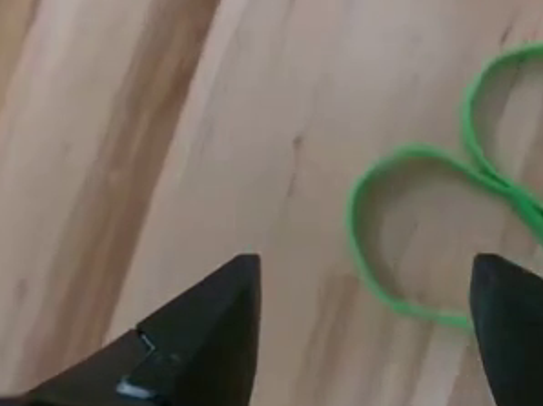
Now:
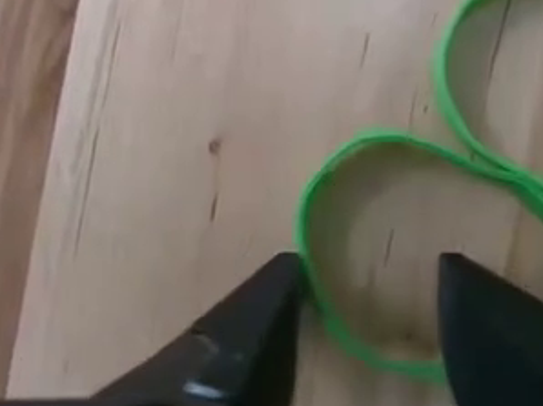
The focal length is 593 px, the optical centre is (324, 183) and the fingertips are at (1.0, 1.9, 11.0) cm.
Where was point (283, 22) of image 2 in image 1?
[357, 60]
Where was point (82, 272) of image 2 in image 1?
[187, 220]
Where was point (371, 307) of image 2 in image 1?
[397, 274]
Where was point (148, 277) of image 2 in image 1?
[236, 231]
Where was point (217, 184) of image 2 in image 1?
[296, 170]
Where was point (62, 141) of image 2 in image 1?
[187, 123]
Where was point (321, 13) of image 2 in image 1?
[386, 57]
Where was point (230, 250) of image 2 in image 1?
[299, 220]
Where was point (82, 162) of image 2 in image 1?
[199, 140]
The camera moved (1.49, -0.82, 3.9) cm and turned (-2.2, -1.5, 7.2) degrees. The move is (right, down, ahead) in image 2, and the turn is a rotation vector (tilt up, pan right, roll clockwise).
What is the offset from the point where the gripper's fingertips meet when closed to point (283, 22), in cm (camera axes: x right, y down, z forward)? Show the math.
In image 1: (357, 60)
Lens distortion: small
Corrected for the turn = (357, 60) rotated by (2.2, 1.5, -7.2) degrees = (356, 32)
Shift in x = 356 − 283 = 73 px
Pixels from centre = 356 − 324 = 32 px
Depth = (focal length × move right − pixels from centre × move ahead) / shift = (593 × 1.49 − 32 × 3.9) / 73 = (883.57 − 124.8) / 73 = 758.77 / 73 = 10.4 cm
Right of the camera = (x − centre x) × depth / focal length = (283 − 324) × 10.4 / 593 = -0.7 cm
Down from the camera = (y − centre y) × depth / focal length = (22 − 183) × 10.4 / 593 = -2.8 cm
From the fingertips = (right, down, depth) − fingertips = (-0.7, -2.8, 10.4) − (1.0, 1.9, 11.0) = (-1.7, -4.7, -0.6) cm
Between the fingers? no
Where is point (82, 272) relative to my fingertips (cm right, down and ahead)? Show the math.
In image 1: (187, 220)
Lens distortion: small
Corrected for the turn = (187, 220) rotated by (2.2, 1.5, -7.2) degrees = (208, 213)
Shift in x = 208 − 82 = 126 px
Pixels from centre = 208 − 324 = -116 px
Depth = (focal length × move right − pixels from centre × move ahead) / shift = (593 × 1.49 − (-116) × 3.9) / 126 = (883.57 − (-452.4)) / 126 = 1335.97 / 126 = 10.6 cm
Right of the camera = (x − centre x) × depth / focal length = (82 − 324) × 10.6 / 593 = -4.3 cm
Down from the camera = (y − centre y) × depth / focal length = (272 − 183) × 10.6 / 593 = 1.6 cm
From the fingertips = (right, down, depth) − fingertips = (-4.3, 1.6, 10.6) − (1.0, 1.9, 11.0) = (-5.3, -0.3, -0.4) cm
Between the fingers? no
